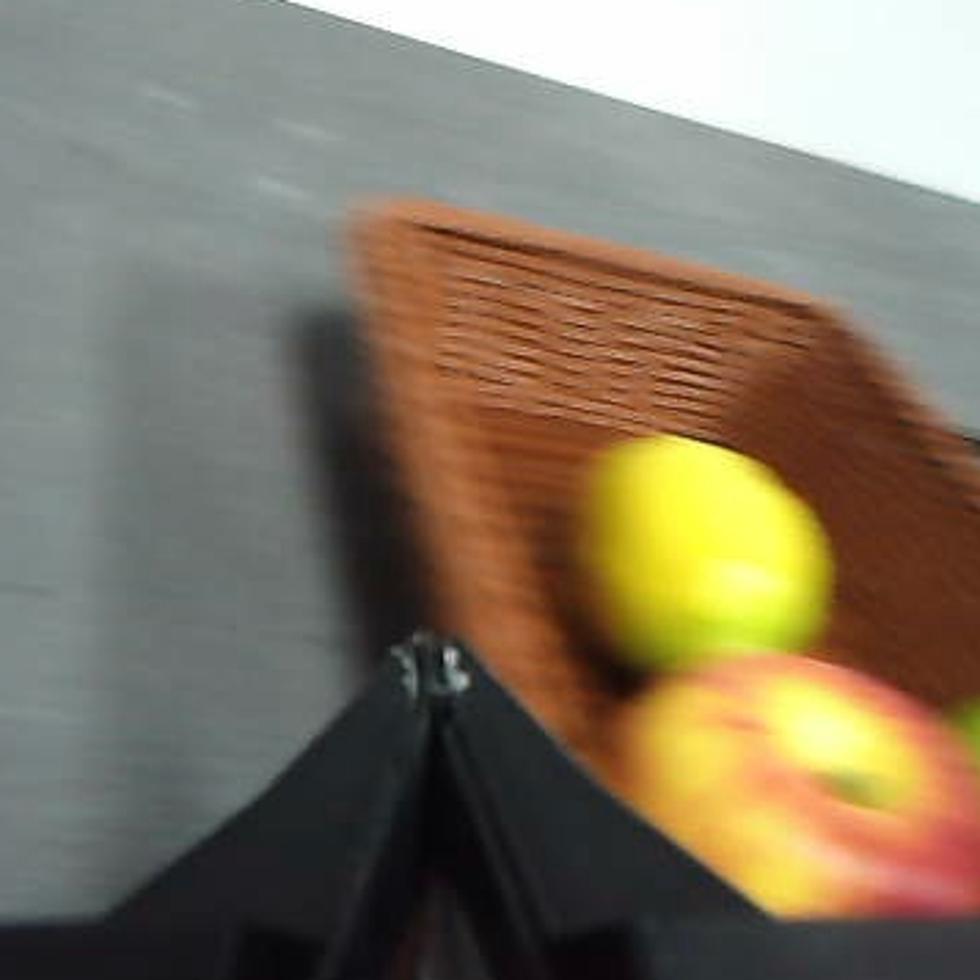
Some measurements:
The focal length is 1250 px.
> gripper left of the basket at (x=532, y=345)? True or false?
true
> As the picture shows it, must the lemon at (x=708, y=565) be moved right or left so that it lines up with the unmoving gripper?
left
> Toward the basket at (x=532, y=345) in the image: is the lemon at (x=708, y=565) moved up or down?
up
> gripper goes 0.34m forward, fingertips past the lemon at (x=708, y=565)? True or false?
true
